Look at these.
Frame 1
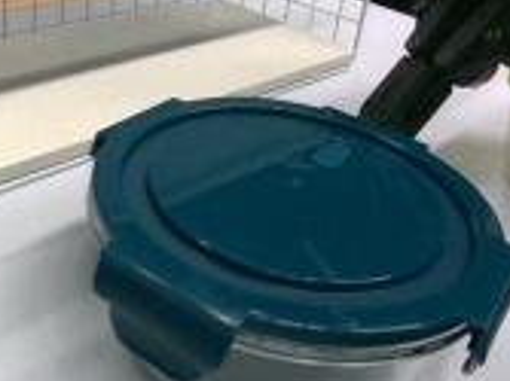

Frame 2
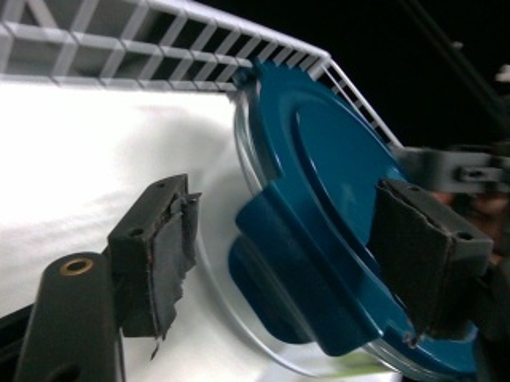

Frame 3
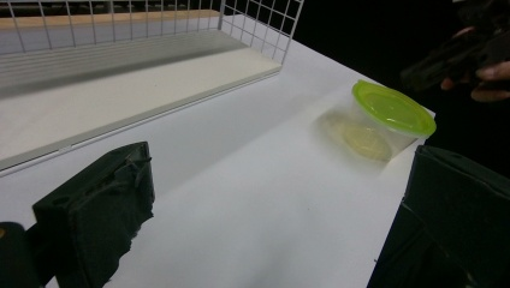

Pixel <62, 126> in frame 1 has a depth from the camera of 368 mm.
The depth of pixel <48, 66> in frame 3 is 284 mm.
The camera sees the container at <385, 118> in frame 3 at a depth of 285 mm.
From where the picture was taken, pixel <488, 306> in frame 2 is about 66 mm away.
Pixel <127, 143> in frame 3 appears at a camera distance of 249 mm.
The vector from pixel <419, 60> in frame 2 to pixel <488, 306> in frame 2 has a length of 1110 mm.
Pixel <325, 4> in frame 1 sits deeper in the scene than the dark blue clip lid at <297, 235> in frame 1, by 486 mm.
